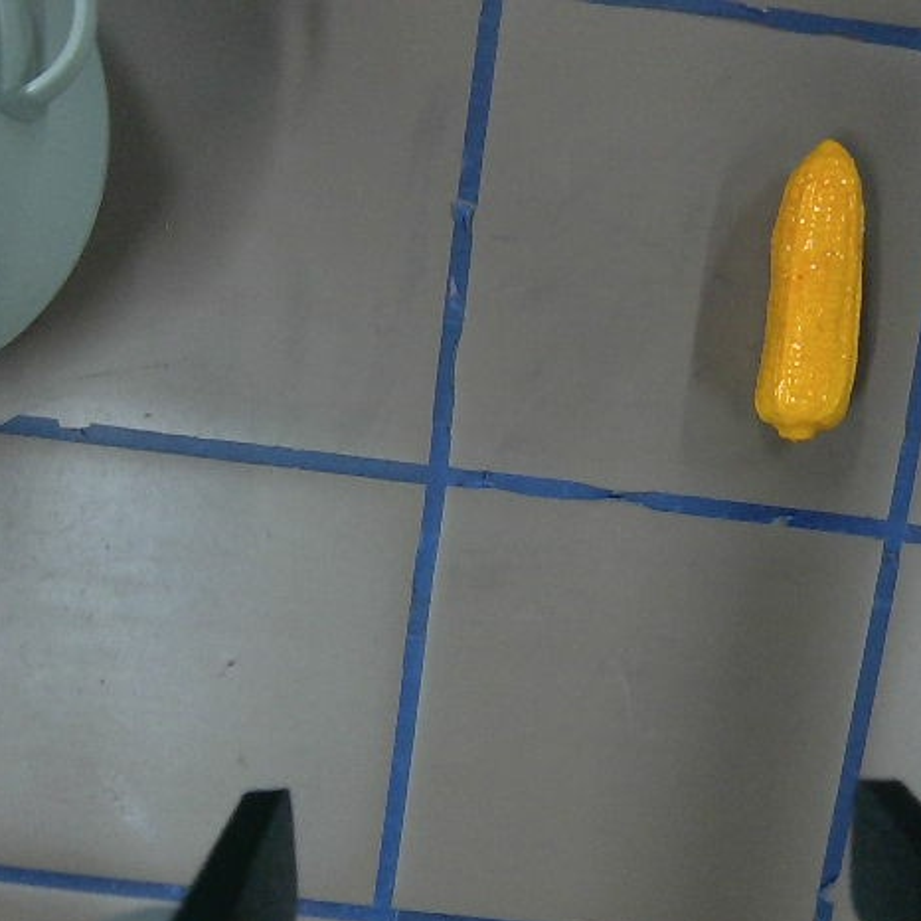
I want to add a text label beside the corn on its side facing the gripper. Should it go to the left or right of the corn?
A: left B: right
A
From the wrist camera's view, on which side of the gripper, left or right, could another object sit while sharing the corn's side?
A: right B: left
A
